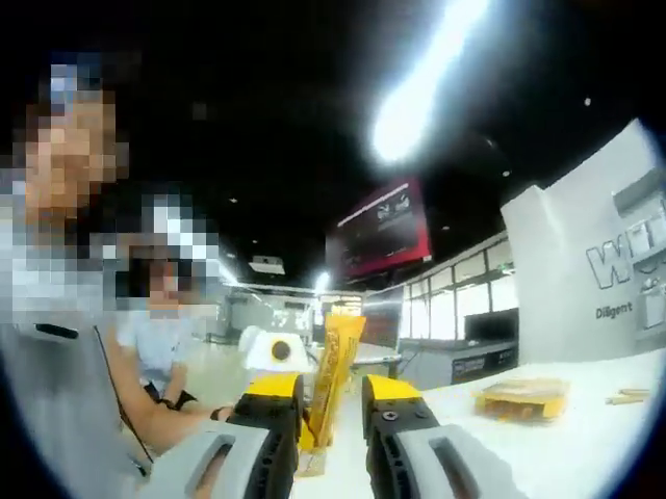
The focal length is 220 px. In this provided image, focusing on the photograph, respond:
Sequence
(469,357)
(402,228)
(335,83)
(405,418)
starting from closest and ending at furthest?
1. (405,418)
2. (402,228)
3. (335,83)
4. (469,357)

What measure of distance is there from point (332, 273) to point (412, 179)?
0.599 m

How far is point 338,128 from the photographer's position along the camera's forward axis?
5.885ft

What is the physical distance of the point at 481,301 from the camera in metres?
3.428

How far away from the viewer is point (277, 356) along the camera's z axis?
0.239 metres

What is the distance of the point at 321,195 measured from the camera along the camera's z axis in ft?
8.764

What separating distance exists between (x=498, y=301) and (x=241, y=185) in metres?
4.280

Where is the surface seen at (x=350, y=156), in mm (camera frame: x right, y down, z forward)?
(173, -1189, 2113)

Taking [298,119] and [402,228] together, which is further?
[298,119]

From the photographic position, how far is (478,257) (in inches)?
143.37

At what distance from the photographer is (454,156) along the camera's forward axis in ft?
6.515

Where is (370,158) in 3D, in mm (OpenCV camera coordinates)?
(396, -1181, 2127)

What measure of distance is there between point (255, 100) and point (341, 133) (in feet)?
2.904

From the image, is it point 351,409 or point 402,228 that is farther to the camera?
point 402,228

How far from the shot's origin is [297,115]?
64.85 inches

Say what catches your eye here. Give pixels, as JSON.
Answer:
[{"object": "pouch", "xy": [335, 366]}, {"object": "yellow box", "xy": [522, 397]}]

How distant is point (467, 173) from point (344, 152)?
1.523 m

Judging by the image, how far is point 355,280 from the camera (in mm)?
954
